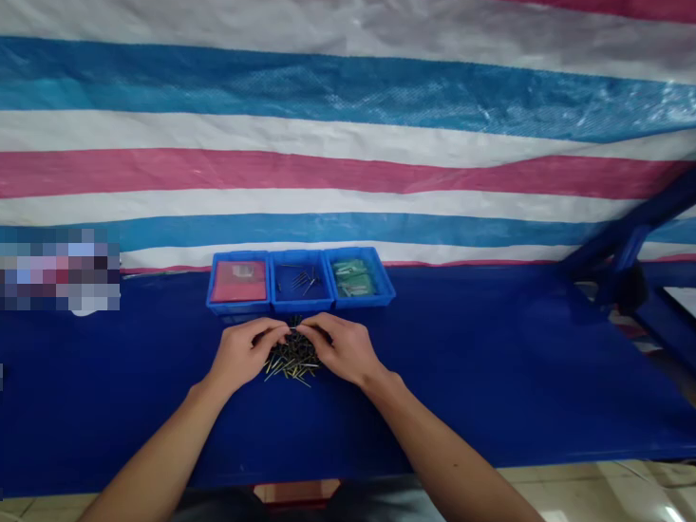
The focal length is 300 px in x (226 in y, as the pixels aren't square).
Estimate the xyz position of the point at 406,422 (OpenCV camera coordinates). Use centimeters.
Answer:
(6.4, 24.0, 33.2)

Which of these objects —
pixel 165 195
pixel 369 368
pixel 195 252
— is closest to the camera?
pixel 369 368

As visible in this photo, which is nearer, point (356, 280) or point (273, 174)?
point (273, 174)

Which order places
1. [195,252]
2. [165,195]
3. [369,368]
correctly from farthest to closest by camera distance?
1. [195,252]
2. [165,195]
3. [369,368]

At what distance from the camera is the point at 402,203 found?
50.4cm

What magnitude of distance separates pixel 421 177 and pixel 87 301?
548 millimetres

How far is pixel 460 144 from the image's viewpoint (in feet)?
1.30

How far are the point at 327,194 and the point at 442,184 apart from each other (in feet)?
0.56

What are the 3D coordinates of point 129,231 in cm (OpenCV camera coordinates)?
(-35.2, -6.4, 44.0)

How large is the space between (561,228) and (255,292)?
523 mm

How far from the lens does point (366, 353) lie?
36.9 centimetres

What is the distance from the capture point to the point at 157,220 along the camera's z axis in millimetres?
444

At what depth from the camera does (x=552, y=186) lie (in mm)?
499

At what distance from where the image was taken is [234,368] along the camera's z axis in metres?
0.34

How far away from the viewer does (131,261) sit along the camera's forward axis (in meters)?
0.48

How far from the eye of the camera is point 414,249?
1.867ft

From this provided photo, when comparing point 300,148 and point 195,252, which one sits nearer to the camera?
point 300,148

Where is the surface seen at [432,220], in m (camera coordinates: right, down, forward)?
(0.140, -0.089, 0.534)

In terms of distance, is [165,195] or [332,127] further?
[165,195]

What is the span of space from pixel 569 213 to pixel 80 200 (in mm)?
739

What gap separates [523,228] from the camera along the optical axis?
0.55m

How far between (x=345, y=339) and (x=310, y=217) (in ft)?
0.91

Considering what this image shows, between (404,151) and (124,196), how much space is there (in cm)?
39.8
